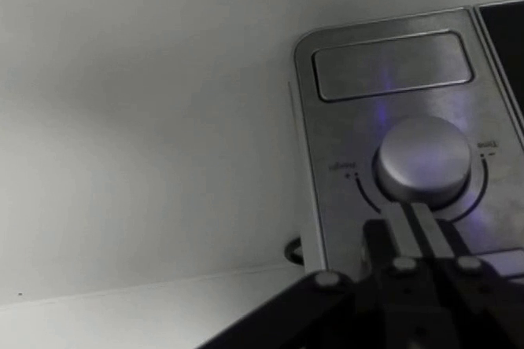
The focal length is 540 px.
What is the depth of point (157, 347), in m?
0.466
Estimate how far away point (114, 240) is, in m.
0.396
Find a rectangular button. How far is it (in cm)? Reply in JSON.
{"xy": [396, 65], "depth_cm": 21.2}
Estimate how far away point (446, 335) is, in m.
0.095
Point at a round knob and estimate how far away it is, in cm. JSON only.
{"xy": [423, 153], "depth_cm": 17.7}
